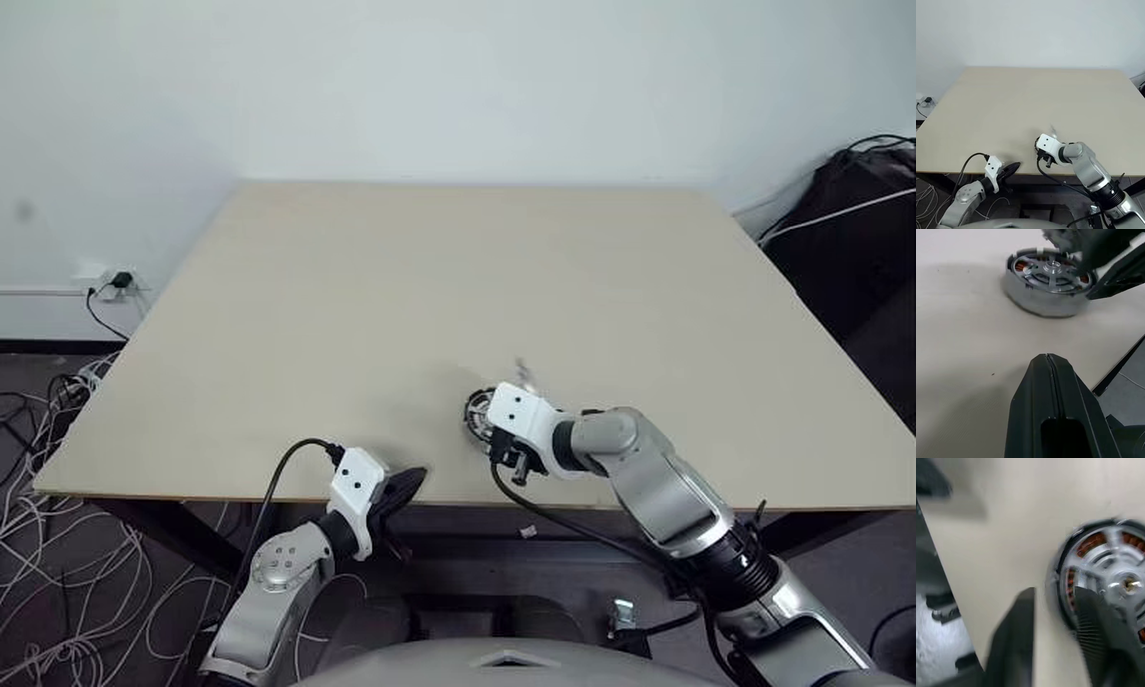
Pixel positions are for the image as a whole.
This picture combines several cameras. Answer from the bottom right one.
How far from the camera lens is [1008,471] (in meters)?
0.163

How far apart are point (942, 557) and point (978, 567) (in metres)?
0.029

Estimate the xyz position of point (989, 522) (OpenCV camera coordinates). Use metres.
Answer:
(-0.033, -0.041, 0.153)

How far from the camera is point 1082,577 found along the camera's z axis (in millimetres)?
122

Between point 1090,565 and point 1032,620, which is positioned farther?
point 1090,565

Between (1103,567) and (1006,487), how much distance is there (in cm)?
10.4

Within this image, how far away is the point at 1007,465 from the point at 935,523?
0.257ft

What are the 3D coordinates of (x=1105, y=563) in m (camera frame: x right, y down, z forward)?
(0.048, -0.006, 0.121)

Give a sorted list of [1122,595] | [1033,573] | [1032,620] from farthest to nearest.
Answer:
[1033,573]
[1122,595]
[1032,620]

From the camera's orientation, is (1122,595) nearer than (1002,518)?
Yes

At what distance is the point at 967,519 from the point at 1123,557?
119 mm

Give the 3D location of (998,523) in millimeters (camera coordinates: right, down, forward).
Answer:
(-26, -39, 153)

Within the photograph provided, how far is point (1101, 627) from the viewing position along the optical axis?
0.065 meters

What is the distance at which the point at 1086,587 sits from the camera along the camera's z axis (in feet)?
0.392

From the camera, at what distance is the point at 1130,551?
120 millimetres

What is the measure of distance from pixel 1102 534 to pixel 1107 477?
8.5 centimetres

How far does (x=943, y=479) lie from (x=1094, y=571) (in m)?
0.111

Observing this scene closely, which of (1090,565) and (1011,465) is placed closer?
(1090,565)

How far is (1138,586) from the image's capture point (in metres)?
0.116

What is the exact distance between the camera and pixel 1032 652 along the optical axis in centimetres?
6.7

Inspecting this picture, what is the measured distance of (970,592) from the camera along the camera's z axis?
0.143 metres

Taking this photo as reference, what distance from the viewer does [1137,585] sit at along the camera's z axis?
4.57 inches

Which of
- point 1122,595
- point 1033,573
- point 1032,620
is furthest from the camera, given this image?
point 1033,573
